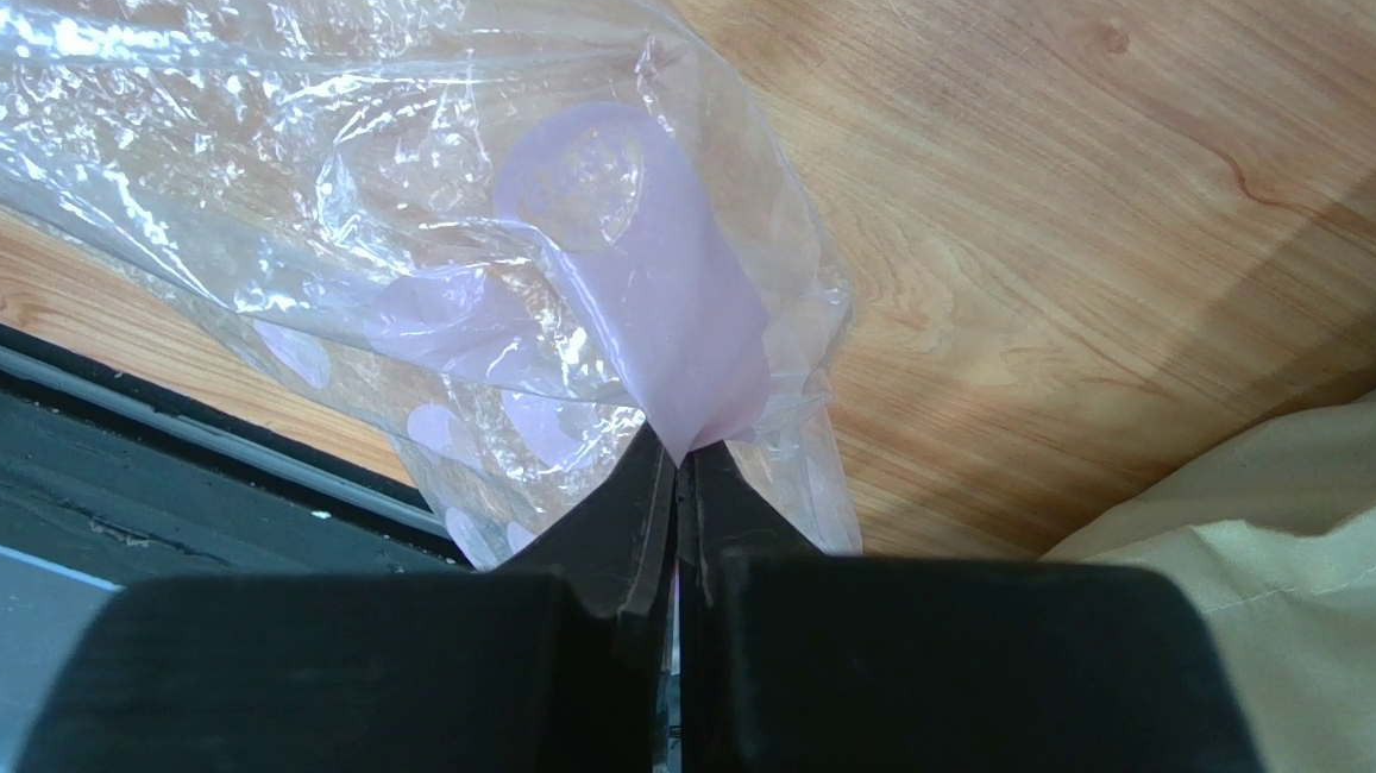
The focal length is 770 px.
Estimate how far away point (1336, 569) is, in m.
0.182
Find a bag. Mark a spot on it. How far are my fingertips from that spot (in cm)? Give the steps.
Where the fingertips would meet: pixel (671, 431), depth ≈ 14.9 cm
Bag: pixel (381, 126), depth ≈ 20.4 cm
Ahead = object depth - fingertip depth = 20.4 - 14.9 = 5.5 cm
Right of the fingertips ≈ -7.8 cm
Down from the fingertips ≈ -7.5 cm
Straight-line distance = √(ahead² + right² + down²) = √(5.5² + (-7.8)² + (-7.5)²) = 12.1 cm
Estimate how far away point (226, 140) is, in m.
0.212
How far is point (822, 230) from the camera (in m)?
0.217
